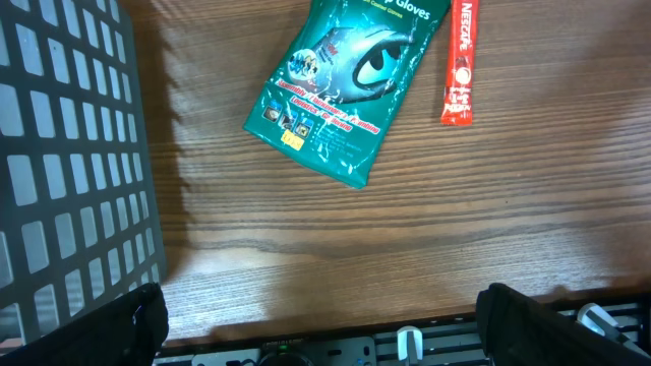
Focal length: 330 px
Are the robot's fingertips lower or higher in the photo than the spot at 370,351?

In the photo, the robot's fingertips appear higher than the spot at 370,351.

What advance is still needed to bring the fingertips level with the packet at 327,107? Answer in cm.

The packet at 327,107: 26.4 centimeters.

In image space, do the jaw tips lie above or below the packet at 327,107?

In the photo, the jaw tips are below the packet at 327,107.

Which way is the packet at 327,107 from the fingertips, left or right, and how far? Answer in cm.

From here, 0.1 centimeters to the right.

